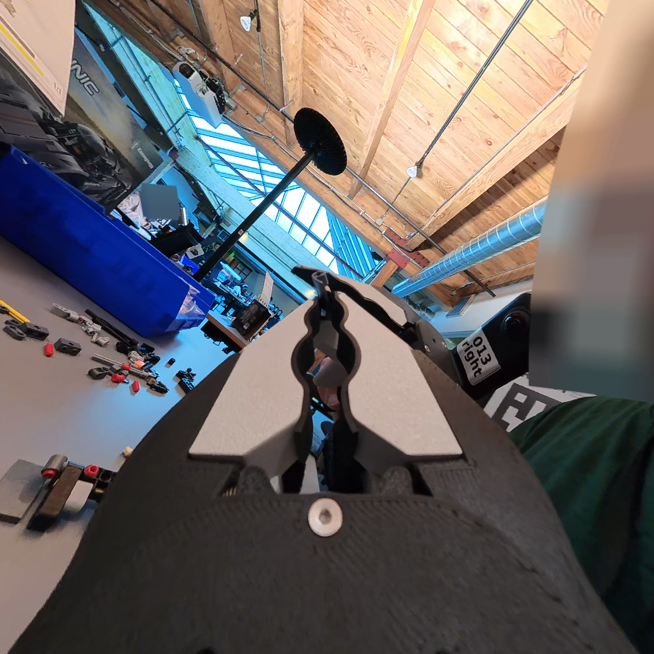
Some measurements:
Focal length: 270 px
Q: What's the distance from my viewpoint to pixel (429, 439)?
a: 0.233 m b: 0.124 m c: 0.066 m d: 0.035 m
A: c
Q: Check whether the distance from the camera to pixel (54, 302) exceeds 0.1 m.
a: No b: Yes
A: b
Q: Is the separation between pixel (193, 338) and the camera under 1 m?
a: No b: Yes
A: b
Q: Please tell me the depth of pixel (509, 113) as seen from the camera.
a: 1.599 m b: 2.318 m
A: b
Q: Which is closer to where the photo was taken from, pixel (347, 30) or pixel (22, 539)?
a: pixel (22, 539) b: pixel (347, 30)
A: a
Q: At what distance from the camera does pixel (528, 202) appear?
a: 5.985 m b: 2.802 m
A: b
